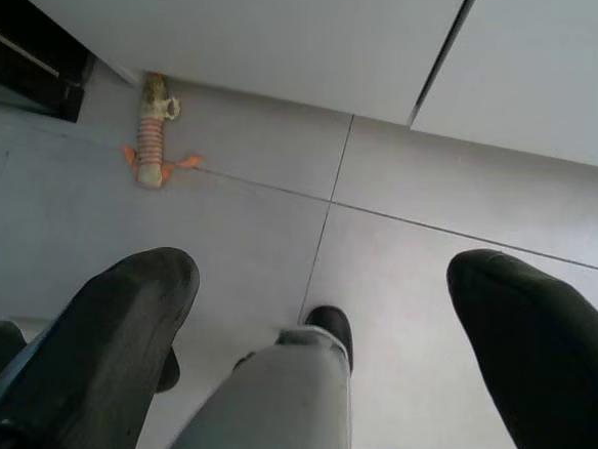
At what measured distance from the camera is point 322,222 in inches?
24.98

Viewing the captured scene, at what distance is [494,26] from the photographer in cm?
29.8

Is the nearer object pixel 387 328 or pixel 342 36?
pixel 342 36

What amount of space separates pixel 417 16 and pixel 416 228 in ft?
1.173

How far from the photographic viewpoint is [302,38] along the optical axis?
386mm

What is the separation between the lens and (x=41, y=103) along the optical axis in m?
0.614

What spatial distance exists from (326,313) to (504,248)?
0.894 ft

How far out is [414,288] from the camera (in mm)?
612

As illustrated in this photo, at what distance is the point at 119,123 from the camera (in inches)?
27.12

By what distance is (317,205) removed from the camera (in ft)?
2.092

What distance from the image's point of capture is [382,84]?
0.440 meters

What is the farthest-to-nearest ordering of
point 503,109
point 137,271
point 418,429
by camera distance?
point 418,429, point 503,109, point 137,271

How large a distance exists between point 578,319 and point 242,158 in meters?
0.618

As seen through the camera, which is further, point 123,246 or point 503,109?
point 123,246

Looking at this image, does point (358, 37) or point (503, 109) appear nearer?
point (358, 37)

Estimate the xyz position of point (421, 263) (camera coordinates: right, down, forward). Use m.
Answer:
(0.180, 0.058, 0.614)

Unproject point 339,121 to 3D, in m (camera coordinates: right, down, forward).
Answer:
(0.062, -0.158, 0.641)

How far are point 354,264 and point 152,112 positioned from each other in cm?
39.5

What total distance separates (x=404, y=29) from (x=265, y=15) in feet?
0.396

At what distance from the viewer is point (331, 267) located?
63.0cm

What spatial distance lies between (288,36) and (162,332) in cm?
36.4

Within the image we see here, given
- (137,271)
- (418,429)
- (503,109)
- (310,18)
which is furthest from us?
(418,429)

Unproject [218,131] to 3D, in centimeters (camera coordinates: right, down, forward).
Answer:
(-12.9, -14.9, 66.5)
